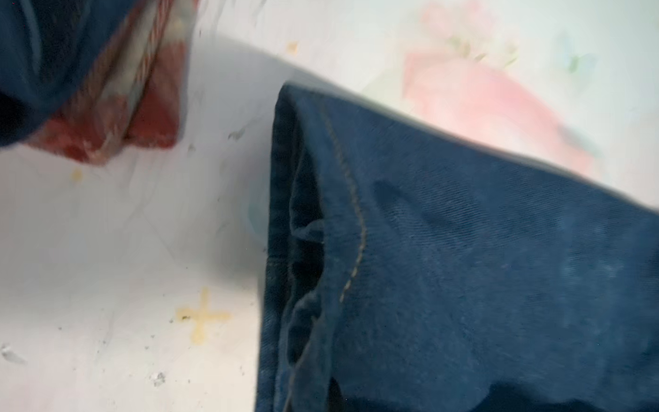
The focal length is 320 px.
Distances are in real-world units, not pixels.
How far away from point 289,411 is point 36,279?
12.7 cm

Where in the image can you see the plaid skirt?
[154,118]

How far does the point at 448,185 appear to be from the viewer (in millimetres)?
186

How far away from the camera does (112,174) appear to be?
0.142 m

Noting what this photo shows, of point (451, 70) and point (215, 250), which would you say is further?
point (451, 70)

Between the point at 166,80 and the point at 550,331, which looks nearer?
the point at 166,80

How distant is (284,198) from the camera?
16.2cm

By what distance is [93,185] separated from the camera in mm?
139

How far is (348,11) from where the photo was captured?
19.7 centimetres

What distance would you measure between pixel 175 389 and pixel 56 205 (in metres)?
0.094

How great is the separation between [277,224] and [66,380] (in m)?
0.109

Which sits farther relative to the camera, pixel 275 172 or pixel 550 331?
pixel 550 331

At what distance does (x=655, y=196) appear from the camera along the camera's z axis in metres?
0.275

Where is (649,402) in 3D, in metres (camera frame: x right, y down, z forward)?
(0.203, 0.116, 0.210)

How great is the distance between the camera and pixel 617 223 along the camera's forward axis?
0.226 metres

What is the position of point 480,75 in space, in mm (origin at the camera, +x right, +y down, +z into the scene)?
(105, -85, 228)

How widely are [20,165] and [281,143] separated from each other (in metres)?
0.115

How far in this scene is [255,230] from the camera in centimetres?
16.1
